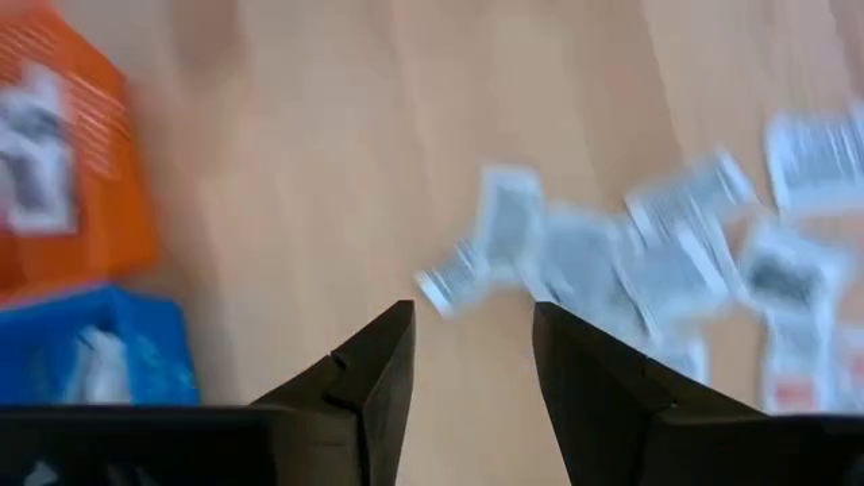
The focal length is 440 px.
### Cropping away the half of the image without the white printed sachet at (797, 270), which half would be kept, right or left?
right

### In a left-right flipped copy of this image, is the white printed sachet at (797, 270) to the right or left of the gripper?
left

